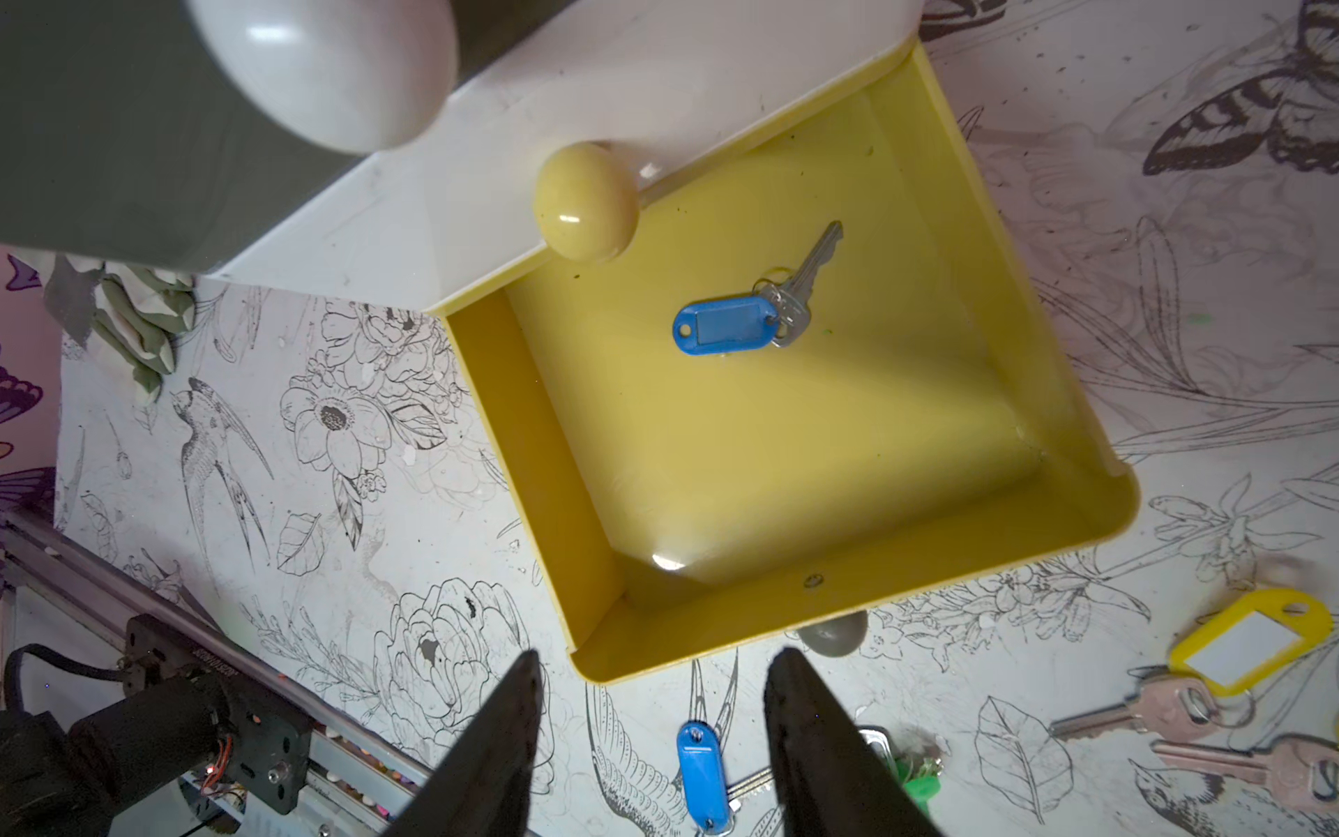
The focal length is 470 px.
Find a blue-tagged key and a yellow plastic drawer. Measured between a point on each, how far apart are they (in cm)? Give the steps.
Blue-tagged key: pixel (736, 323), depth ≈ 21.6 cm
Yellow plastic drawer: pixel (741, 495), depth ≈ 22.5 cm
Gap across the image ≈ 7.5 cm
Depth gap = 22.5 - 21.6 = 0.9 cm
Total distance = sqrt(gap across the image^2 + depth gap^2) = sqrt(7.5^2 + 0.9^2) = 7.6 cm
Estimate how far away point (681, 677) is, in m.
0.244
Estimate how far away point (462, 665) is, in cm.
28.9
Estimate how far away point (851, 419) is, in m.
0.208
